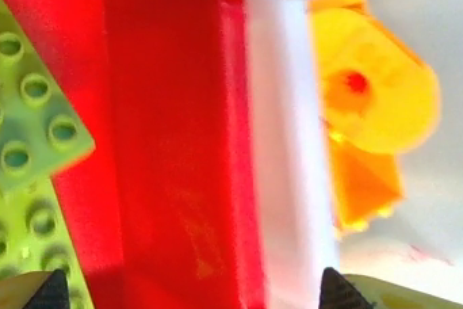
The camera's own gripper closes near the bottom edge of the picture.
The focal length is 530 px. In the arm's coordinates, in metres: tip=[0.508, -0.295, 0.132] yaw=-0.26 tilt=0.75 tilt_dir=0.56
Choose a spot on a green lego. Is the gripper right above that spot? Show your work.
Green lego: at (12, 235)
Going straight down, the gripper lands at: (49, 224)
Gap right in the picture: about -0.011 m
Gap up in the picture: about -0.003 m
Picture right, in the arm's axes = (cos(yaw), sin(yaw)) = (cos(-0.26), sin(-0.26)) = (0.966, -0.257)
Picture up, in the arm's axes = (-sin(yaw), cos(yaw)) = (0.257, 0.966)
Move = gap right * picture right + gap up * picture up = -0.011 * (0.966, -0.257) + (-0.003) * (0.257, 0.966) = (-0.011, 0.000) m
Goal = tip + move = (0.508, -0.295) + (-0.011, 0.000) = (0.497, -0.295) m
Length of the move = sqrt((-0.011)^2 + 0.000^2) = 0.011 m
Lined up (within 0.02 m)? 0.011 < 0.02, so yes
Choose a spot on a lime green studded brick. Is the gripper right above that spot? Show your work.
Lime green studded brick: at (23, 130)
Going straight down, the gripper lands at: (49, 224)
Gap right in the picture: about -0.010 m
Gap up in the picture: about 0.029 m
Picture right, in the arm's axes = (cos(yaw), sin(yaw)) = (cos(-0.26), sin(-0.26)) = (0.966, -0.257)
Picture up, in the arm's axes = (-sin(yaw), cos(yaw)) = (0.257, 0.966)
Move = gap right * picture right + gap up * picture up = -0.010 * (0.966, -0.257) + 0.029 * (0.257, 0.966) = (-0.002, 0.031) m
Goal = tip + move = (0.508, -0.295) + (-0.002, 0.031) = (0.506, -0.264) m
Length of the move = sqrt((-0.002)^2 + 0.031^2) = 0.031 m
Lined up (within 0.02 m)? 0.031 >= 0.02, so no
